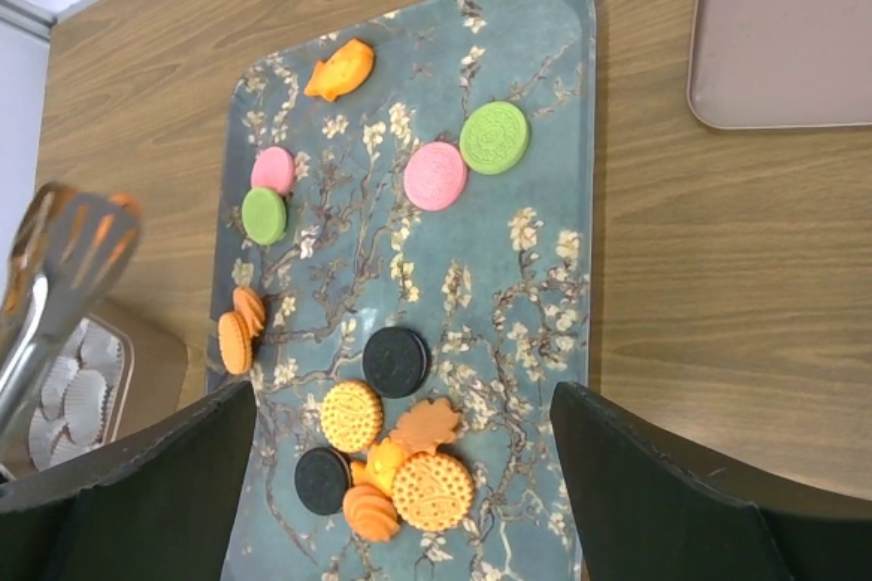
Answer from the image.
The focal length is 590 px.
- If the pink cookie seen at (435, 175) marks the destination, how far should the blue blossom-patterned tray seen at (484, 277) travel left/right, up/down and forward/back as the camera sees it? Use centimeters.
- left by 2.9 centimeters, then up by 6.7 centimeters, then forward by 2.0 centimeters
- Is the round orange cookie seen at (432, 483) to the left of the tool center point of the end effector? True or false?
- false
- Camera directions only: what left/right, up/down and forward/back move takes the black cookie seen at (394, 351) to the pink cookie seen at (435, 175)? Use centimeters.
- right by 2.6 centimeters, then up by 11.4 centimeters, then forward by 0.4 centimeters
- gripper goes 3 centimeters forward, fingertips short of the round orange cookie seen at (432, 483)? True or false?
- true
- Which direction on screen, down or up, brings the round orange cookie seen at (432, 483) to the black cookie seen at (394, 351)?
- up
